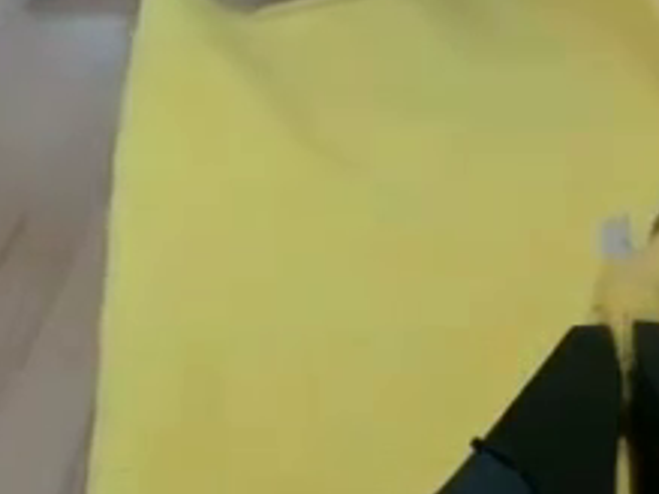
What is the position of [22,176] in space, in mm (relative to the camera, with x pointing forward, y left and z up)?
(338, 96, 23)

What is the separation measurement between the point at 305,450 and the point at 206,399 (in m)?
0.030

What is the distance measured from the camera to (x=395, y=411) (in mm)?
229

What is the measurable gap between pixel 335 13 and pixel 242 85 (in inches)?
2.17

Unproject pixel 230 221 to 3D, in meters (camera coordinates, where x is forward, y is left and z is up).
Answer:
(0.285, 0.026, 0.007)

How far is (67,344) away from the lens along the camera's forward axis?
0.899 feet

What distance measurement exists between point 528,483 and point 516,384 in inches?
6.24

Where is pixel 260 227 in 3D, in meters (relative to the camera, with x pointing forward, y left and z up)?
(0.281, 0.018, 0.006)

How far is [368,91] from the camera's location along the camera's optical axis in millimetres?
319

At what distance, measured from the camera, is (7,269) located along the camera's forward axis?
30.3 cm

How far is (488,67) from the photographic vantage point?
31.1 centimetres

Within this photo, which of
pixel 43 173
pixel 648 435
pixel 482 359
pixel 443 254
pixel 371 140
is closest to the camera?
pixel 648 435

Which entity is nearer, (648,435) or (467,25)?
(648,435)

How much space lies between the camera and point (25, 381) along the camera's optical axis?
26.8 centimetres

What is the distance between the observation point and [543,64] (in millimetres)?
305

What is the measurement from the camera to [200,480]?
0.751ft

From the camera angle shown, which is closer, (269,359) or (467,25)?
(269,359)

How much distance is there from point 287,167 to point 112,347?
73mm

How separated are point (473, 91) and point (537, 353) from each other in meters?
0.107

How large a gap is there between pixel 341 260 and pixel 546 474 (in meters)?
0.197

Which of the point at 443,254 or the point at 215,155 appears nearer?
the point at 443,254

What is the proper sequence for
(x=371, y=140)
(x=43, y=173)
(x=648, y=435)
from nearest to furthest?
(x=648, y=435)
(x=371, y=140)
(x=43, y=173)

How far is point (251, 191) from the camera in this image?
29.3 centimetres
